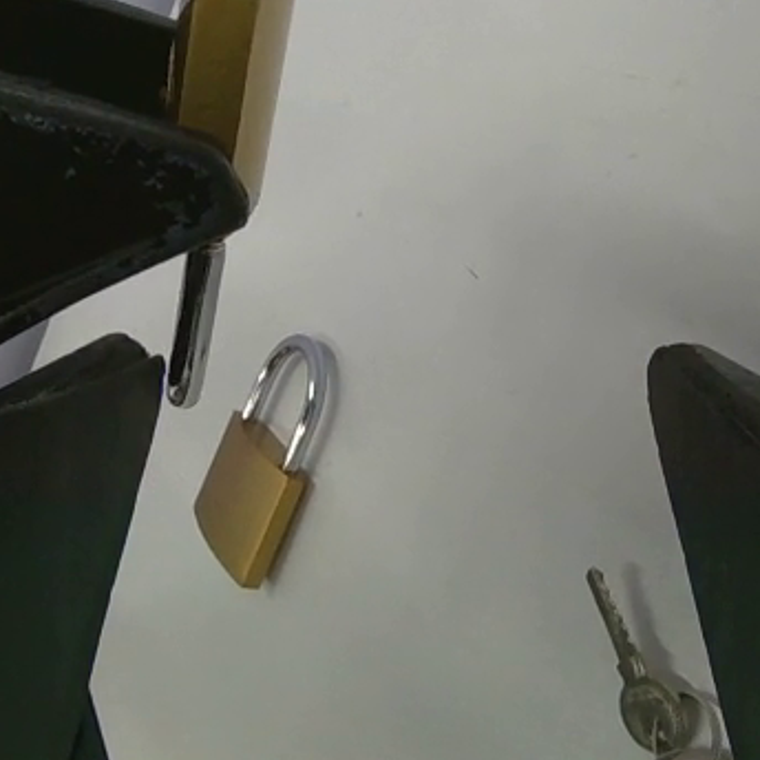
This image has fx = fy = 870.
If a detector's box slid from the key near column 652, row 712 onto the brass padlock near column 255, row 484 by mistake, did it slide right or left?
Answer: Left.
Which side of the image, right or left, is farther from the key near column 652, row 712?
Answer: Left.
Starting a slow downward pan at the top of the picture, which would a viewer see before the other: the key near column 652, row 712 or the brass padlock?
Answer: The brass padlock.
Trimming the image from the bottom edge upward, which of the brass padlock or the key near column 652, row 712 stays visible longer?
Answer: The brass padlock.
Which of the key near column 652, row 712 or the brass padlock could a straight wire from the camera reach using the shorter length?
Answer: The key.
